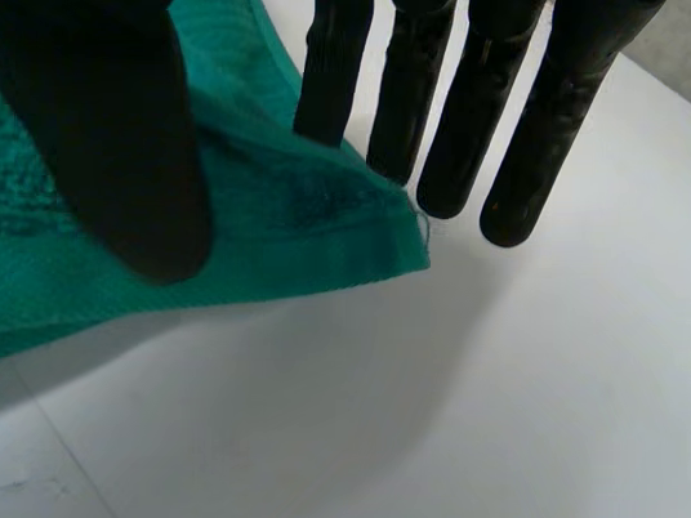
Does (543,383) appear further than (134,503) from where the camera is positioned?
Yes

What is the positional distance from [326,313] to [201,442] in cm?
5.0

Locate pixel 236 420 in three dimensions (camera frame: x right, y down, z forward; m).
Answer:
(-0.025, 0.037, 0.118)

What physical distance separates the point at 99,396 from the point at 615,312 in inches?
7.34

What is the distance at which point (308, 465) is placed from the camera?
0.12 m

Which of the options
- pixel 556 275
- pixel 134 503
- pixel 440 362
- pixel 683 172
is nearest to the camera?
pixel 134 503

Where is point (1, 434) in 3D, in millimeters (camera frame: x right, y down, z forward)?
(-68, 35, 99)

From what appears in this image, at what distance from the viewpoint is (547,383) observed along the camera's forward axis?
0.16 meters

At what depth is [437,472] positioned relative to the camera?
0.13m

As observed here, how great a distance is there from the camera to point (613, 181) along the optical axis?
0.943 feet

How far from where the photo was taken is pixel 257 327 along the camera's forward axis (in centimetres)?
13.4

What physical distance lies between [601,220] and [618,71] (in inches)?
9.80

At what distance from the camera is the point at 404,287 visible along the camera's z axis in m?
0.17

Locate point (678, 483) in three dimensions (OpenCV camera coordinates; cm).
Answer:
(10.5, 7.1, 16.0)

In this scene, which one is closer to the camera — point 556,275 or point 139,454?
point 139,454

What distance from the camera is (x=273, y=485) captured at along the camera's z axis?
0.11m

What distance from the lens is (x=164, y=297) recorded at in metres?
0.13

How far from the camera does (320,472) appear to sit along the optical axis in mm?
118

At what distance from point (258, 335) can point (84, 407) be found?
0.142ft

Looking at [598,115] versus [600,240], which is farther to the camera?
[598,115]

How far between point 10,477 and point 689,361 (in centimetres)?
22.4

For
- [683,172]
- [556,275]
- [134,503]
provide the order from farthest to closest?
[683,172] → [556,275] → [134,503]
